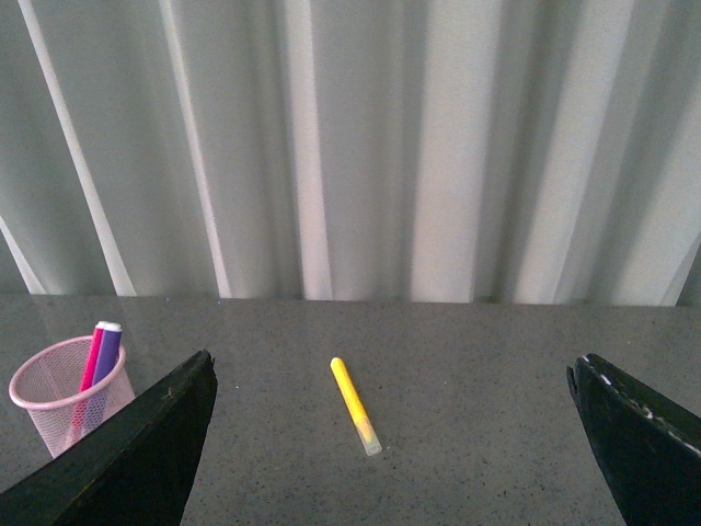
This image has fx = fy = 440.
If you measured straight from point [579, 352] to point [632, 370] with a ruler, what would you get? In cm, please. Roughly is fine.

6

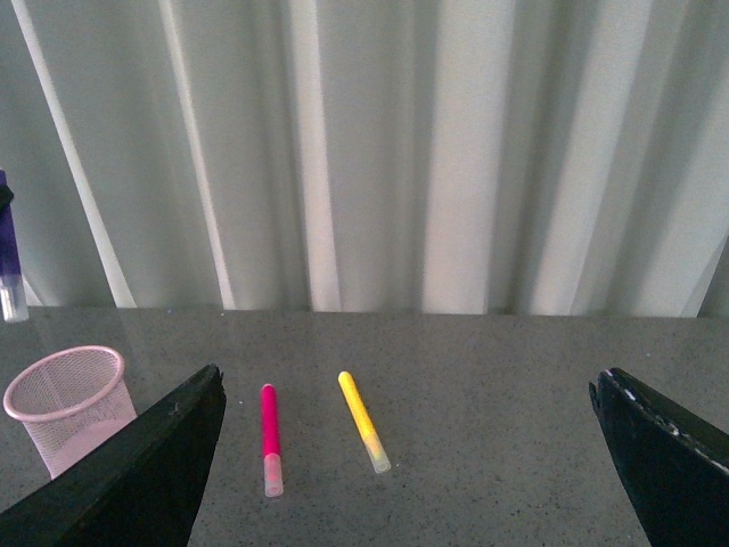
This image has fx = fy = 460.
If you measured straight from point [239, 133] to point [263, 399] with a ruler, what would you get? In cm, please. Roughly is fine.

32

